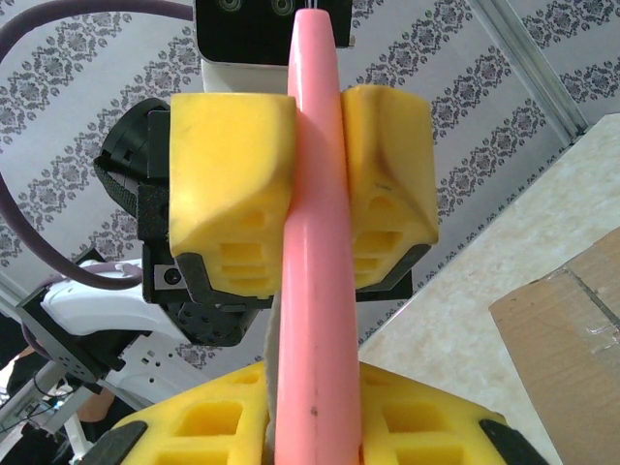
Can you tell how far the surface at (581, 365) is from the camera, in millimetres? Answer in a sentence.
The surface at (581, 365) is at a depth of 235 millimetres.
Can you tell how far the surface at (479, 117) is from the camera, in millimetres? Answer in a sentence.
The surface at (479, 117) is at a depth of 773 millimetres.
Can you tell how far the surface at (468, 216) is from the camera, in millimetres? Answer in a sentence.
The surface at (468, 216) is at a depth of 812 millimetres.
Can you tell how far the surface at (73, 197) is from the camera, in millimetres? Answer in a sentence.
The surface at (73, 197) is at a depth of 693 millimetres.
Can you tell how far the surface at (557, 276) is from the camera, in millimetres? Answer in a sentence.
The surface at (557, 276) is at a depth of 299 millimetres.
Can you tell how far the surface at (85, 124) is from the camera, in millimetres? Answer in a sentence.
The surface at (85, 124) is at a depth of 672 millimetres.
